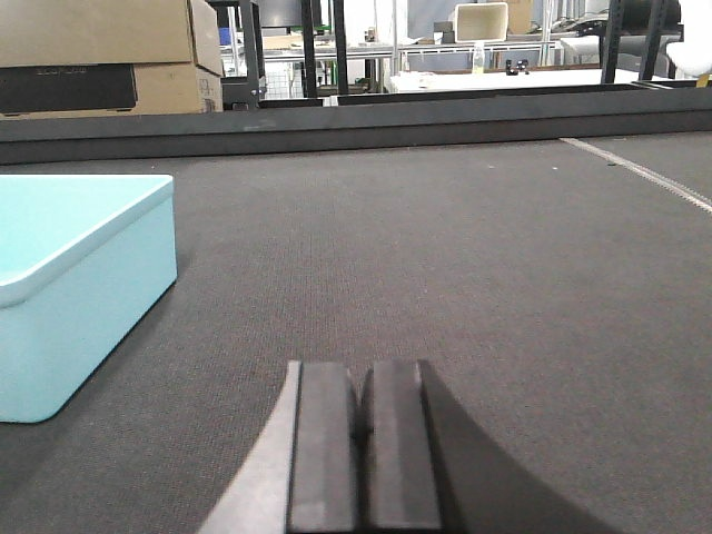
dist the point at (643,114) to the point at (474,266)?
A) 0.163 m
B) 0.337 m
C) 0.697 m
-> C
Checking: how far is the point at (474,266) from my camera right now?
A) 0.241 m
B) 0.527 m
-> B
Would you say the point at (85,471) or the point at (451,448) is farther from the camera?
A) the point at (451,448)
B) the point at (85,471)
-> B
Under 0.3 m from the camera, the point at (482,196)?
A) Yes
B) No
-> B
How far off is the point at (451,448) from the point at (85,471)?
A) 0.288 m
B) 0.161 m
-> A
